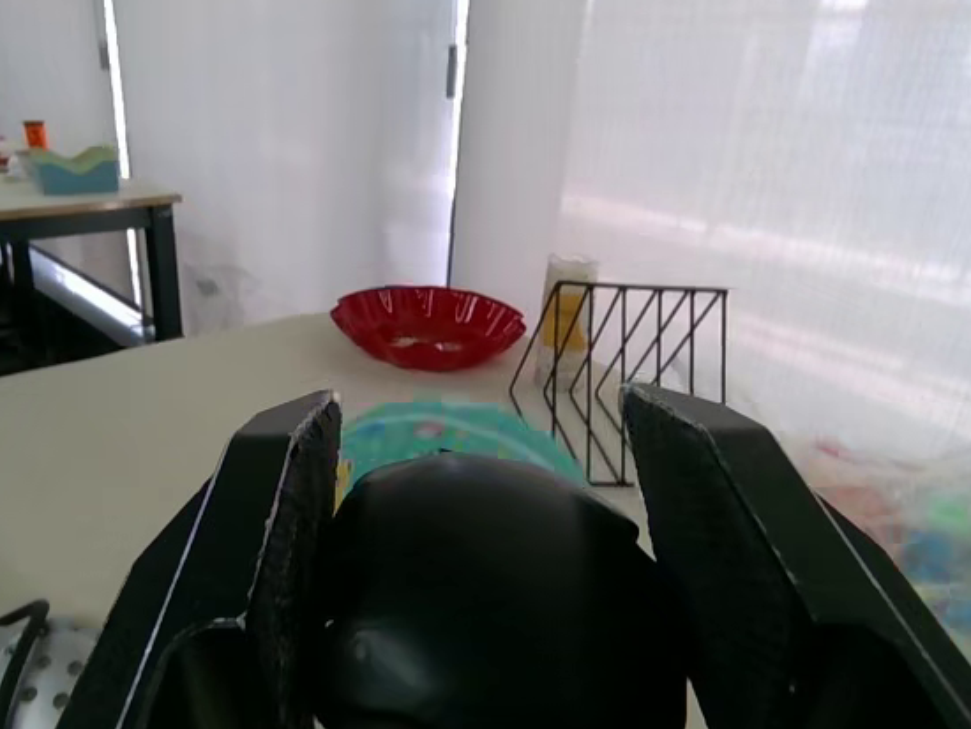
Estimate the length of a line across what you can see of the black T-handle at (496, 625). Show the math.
Physical size ≈ 4.0 cm
Edge pixels: (325, 625), (682, 625)
Apparent size = 682 - 325 = 357 px
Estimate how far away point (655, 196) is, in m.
0.858
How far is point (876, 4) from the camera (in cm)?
65.0
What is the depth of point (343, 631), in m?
0.071
